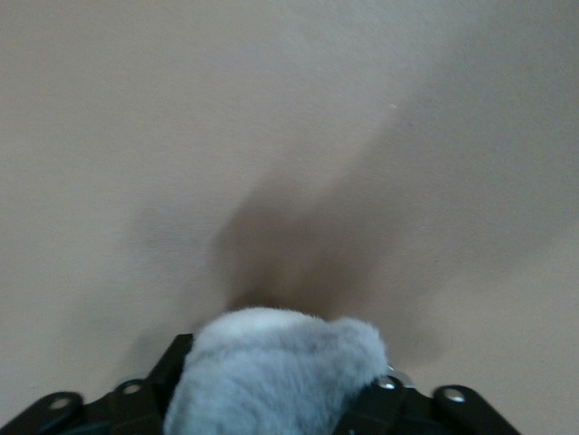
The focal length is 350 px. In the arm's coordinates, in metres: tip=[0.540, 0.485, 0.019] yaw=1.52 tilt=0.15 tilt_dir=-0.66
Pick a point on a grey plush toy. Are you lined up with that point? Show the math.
Grey plush toy: pixel (268, 371)
Going straight down, the gripper lands at: (271, 332)
Error right in the image ≈ 0.006 m
Error up in the image ≈ 0.018 m (measured in the arm's xy plane; from this camera angle, the point appears below the landing spot)
Image right, in the arm's axes = (cos(yaw), sin(yaw)) = (cos(1.52), sin(1.52)) = (0.051, 0.999)
Image up, in the arm's axes = (-sin(yaw), cos(yaw)) = (-0.999, 0.051)
Move = error right * image right + error up * image up = 0.006 * (0.051, 0.999) + 0.018 * (-0.999, 0.051) = (-0.018, 0.007) m
Goal = tip + move = (0.540, 0.485) + (-0.018, 0.007) = (0.522, 0.492) m
Length of the move = sqrt((-0.018)^2 + 0.007^2) = 0.019 m
Lined up (within 0.02 m)? 0.019 < 0.02, so yes
